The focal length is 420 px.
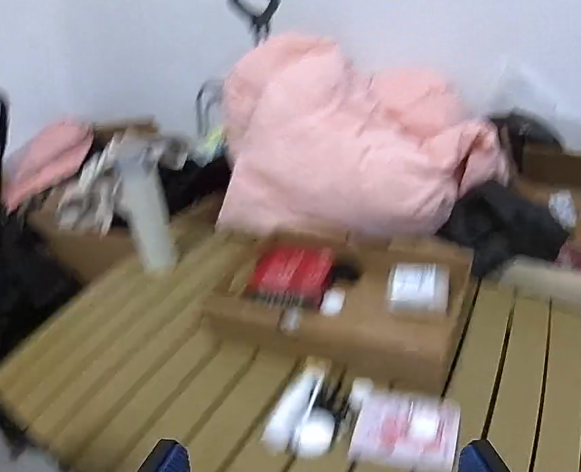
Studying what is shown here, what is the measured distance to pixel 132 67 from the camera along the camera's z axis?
142.9cm

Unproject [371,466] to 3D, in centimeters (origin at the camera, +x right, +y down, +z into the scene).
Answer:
(7.7, 21.8, 34.8)

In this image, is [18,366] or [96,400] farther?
[18,366]

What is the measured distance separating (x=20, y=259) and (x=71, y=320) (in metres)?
0.397

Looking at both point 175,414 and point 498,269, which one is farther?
point 498,269

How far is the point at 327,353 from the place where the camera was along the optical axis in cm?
45.4

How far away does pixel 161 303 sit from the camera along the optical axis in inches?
25.30

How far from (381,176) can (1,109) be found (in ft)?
3.140

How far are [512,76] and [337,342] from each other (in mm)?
830

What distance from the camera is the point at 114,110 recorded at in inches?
61.61

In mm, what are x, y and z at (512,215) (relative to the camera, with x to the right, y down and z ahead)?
(328, -45, 565)

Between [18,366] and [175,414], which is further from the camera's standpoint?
[18,366]

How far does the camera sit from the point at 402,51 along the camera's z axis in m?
0.987

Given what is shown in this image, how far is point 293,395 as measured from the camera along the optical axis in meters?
0.419

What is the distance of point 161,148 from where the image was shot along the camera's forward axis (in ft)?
3.276

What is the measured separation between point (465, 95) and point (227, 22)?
2.416 feet

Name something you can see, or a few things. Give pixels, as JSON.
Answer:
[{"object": "box", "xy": [331, 322]}]

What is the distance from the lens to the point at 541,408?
376 millimetres
